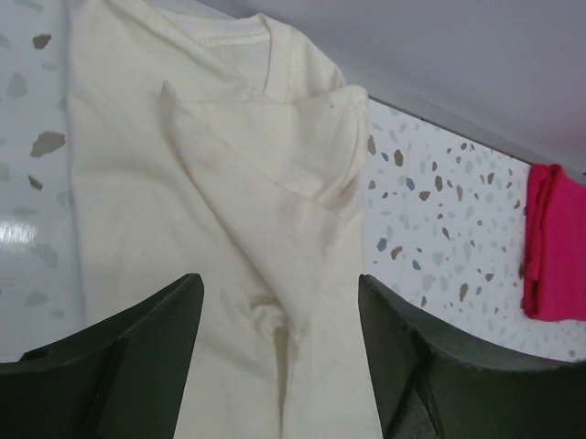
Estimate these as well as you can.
Tell me the distance from the viewpoint to the spot at pixel (515, 321).
a) 296 centimetres
b) 164 centimetres
c) 50 centimetres
d) 90 centimetres

c

distance camera the spot at pixel (492, 47)
a) 31 centimetres
b) 14 centimetres
c) 45 centimetres
d) 21 centimetres

a

Between the spot at pixel (554, 199) and the spot at pixel (25, 80), what's the distance?
a) 10 centimetres
b) 33 centimetres
c) 18 centimetres
d) 61 centimetres

d

What's the camera-distance offset of the spot at pixel (265, 143) beyond the spot at pixel (21, 274)?
a) 5 centimetres
b) 9 centimetres

b

Along the camera's optical axis, how much farther is the spot at pixel (554, 199) than the spot at pixel (28, 175)?
a) 29 centimetres
b) 51 centimetres

a

Could you work out the distance between the spot at pixel (28, 175) and the spot at pixel (21, 274)?
a) 6 centimetres
b) 3 centimetres

a

From where this photo was taken, how far away is the spot at pixel (25, 80)?
a) 11 centimetres
b) 22 centimetres

b

